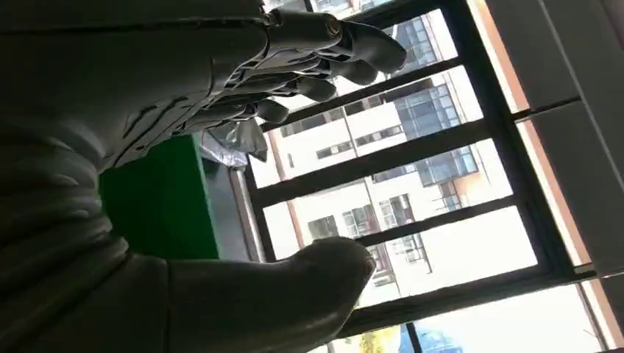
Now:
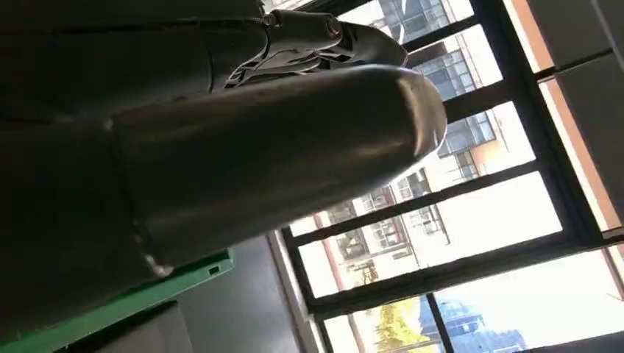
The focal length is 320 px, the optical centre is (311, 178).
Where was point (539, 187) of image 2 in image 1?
[515, 220]
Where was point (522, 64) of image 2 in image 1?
[501, 104]
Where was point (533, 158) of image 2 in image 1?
[511, 193]
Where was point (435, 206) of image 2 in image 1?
[419, 234]
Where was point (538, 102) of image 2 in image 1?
[515, 140]
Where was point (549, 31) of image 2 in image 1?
[525, 75]
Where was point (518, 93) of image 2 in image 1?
[497, 130]
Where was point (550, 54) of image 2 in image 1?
[525, 97]
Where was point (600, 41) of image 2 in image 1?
[568, 87]
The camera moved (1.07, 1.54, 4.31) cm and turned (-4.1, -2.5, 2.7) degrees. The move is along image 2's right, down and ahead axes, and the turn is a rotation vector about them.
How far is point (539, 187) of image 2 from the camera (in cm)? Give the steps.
Match in image 1: (515, 220)
Lens distortion: small
Corrected for the turn = (515, 220) rotated by (4.1, 2.5, -2.7) degrees = (535, 188)
Parallax in x = 535 - 539 = -4 px, too small to triangulate
Estimated depth ≈ 231.5 cm
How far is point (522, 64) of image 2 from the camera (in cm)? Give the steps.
Match in image 1: (501, 104)
Lens distortion: small
Corrected for the turn = (501, 104) rotated by (4.1, 2.5, -2.7) degrees = (520, 67)
Parallax in y = 67 - 64 = 3 px, too small to triangulate
Estimated depth ≈ 233.6 cm
